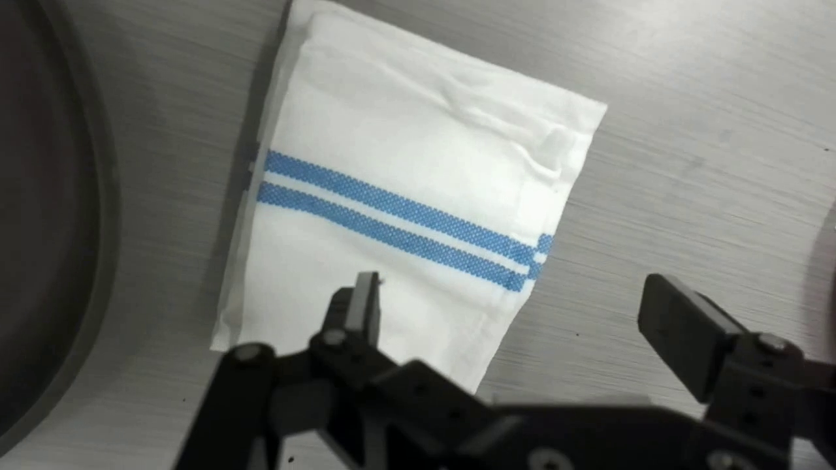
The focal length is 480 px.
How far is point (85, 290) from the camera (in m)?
0.237
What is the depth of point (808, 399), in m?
0.112
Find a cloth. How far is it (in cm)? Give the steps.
Position in the image: (418, 130)
Edges: (254, 171), (548, 253)
Span in the image = sqrt((548 - 254)^2 + (253 - 171)^2) = 305 px
Physical span ≈ 15.3 cm
Distance = focal length * physical span / span in the image = 480 * 15.3 / 305 = 24.1 cm
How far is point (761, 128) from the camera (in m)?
0.270
